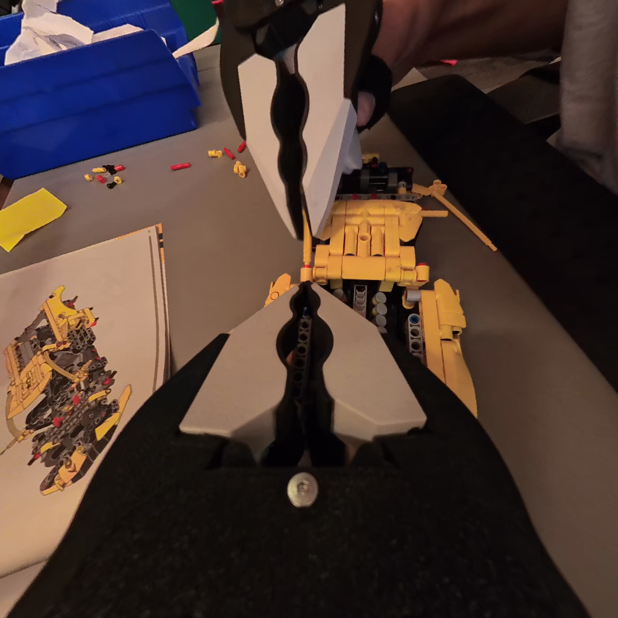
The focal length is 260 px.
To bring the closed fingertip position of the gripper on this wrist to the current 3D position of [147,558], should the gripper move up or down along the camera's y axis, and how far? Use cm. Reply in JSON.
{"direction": "down", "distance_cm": 5.4}

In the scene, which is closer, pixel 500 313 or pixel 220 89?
pixel 500 313

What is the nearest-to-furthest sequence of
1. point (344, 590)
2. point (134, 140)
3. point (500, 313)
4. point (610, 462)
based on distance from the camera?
point (344, 590)
point (610, 462)
point (500, 313)
point (134, 140)

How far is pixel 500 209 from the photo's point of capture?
0.707 ft

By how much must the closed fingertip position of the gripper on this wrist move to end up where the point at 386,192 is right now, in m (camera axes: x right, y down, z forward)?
(0.058, -0.072, 0.040)

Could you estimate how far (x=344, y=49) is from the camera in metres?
0.12

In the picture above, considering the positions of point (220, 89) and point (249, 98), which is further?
point (220, 89)

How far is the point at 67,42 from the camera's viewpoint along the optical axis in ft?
0.89

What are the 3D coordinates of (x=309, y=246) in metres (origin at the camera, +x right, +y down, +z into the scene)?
(0.000, -0.036, 0.151)

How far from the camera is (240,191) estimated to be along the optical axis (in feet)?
0.95

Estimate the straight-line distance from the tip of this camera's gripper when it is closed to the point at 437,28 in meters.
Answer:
0.23

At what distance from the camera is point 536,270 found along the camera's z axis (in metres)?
0.19

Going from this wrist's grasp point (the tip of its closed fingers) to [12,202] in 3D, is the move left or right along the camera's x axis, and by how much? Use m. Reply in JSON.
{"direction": "left", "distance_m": 0.377}

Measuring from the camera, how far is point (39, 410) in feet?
0.62

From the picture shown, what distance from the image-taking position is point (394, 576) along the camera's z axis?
0.04 m

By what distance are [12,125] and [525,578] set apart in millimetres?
526

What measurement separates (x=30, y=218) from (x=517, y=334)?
0.51 metres

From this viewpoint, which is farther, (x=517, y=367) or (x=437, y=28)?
(x=437, y=28)

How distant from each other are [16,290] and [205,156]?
24.5cm

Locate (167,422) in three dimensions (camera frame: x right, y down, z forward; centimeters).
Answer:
(-3.6, 2.9, 6.5)

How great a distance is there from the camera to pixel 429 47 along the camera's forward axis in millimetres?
213

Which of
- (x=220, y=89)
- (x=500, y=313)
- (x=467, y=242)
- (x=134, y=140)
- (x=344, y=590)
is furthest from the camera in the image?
(x=220, y=89)

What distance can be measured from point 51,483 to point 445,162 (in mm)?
394

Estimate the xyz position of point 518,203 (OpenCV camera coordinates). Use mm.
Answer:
(171, -87, 213)

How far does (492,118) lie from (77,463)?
0.45m

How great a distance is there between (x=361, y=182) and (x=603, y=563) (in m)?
0.25

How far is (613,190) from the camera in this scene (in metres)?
0.22
